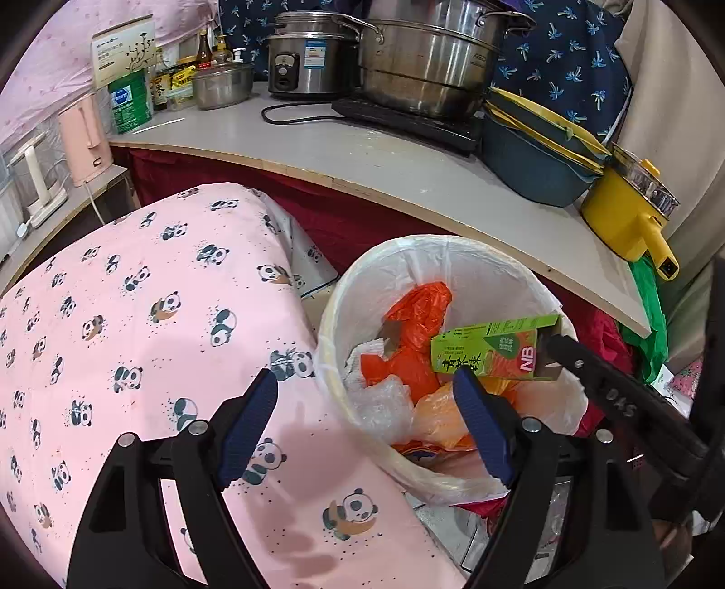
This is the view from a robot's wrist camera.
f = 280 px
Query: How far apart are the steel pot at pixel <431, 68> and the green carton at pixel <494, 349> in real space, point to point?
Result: 443 millimeters
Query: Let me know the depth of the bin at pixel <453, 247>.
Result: 293 millimeters
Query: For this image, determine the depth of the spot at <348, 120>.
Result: 476 millimeters
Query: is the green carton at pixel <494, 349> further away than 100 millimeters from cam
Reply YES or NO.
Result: YES
